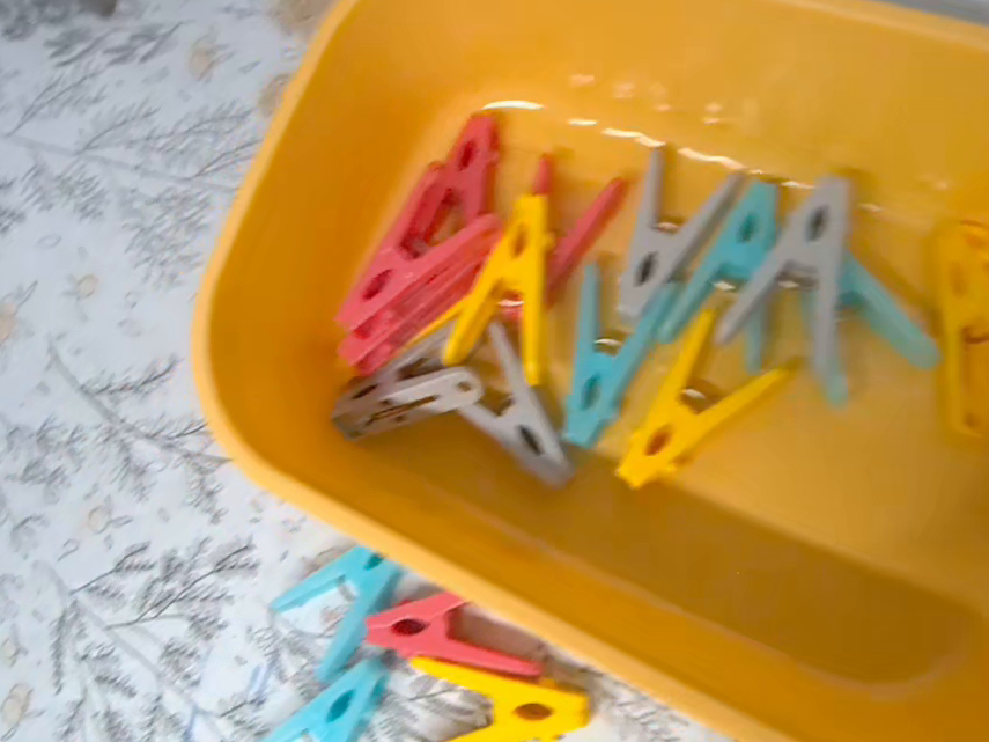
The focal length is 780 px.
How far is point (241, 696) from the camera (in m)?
0.268
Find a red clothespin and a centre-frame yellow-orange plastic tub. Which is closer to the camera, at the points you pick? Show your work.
Red clothespin: pixel (450, 193), depth: about 27.3 cm
Centre-frame yellow-orange plastic tub: pixel (906, 603), depth: about 22.2 cm
Comparison: 22.2 < 27.3
Closer to the camera: centre-frame yellow-orange plastic tub
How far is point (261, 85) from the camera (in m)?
0.317
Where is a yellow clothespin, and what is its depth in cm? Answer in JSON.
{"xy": [536, 709], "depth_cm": 23.8}
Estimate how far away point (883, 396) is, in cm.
23.4
